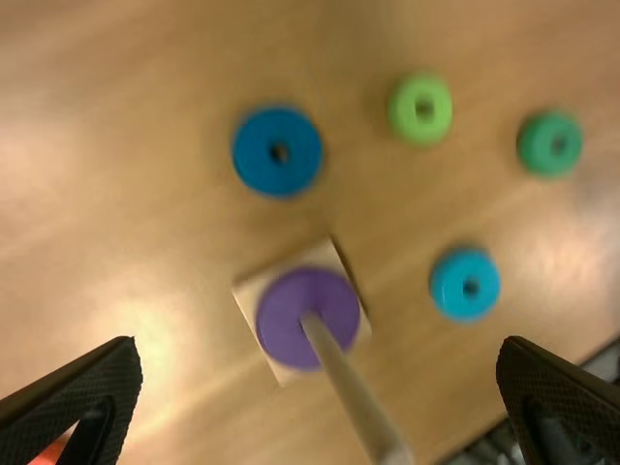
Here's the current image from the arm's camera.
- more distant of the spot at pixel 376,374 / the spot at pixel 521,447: spot at pixel 376,374
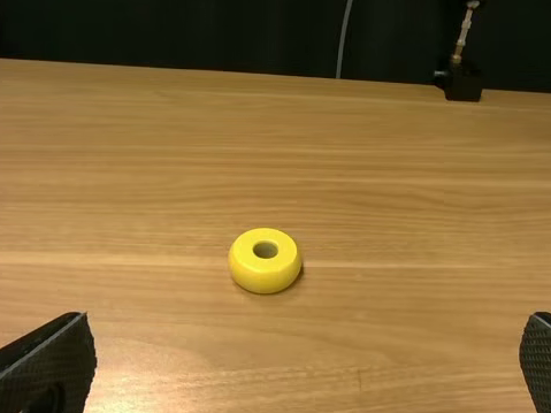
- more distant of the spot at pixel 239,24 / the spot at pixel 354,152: spot at pixel 239,24
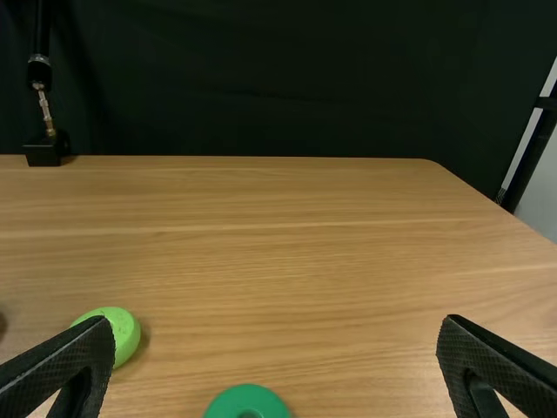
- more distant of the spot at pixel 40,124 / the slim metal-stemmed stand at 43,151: spot at pixel 40,124
